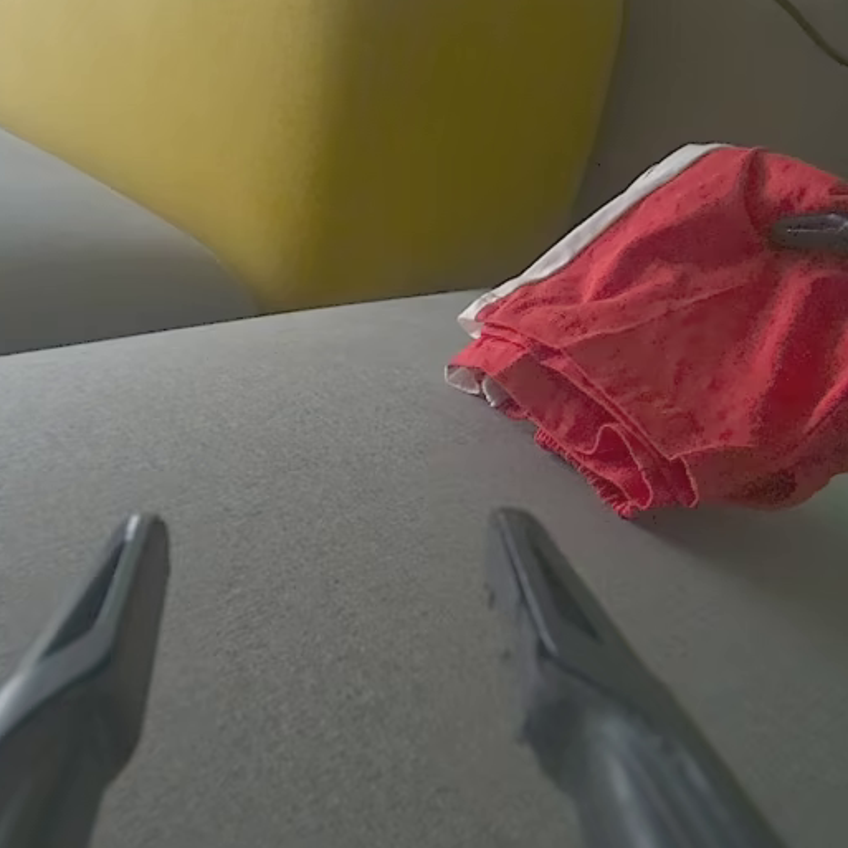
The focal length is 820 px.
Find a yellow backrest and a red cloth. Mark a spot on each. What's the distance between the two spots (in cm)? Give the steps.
Yellow backrest: pixel (281, 23), depth ~ 63.5 cm
Red cloth: pixel (714, 359), depth ~ 30.5 cm
Offset in the image plane ~ 33.3 cm
Depth offset = 63.5 - 30.5 = 33.0 cm
Distance = sqrt(offset in the image plane**2 + depth offset**2) = sqrt(33.3**2 + 33.0**2) = 46.9 cm
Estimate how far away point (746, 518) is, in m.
0.331
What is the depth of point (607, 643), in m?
0.076
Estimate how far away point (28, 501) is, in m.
0.280
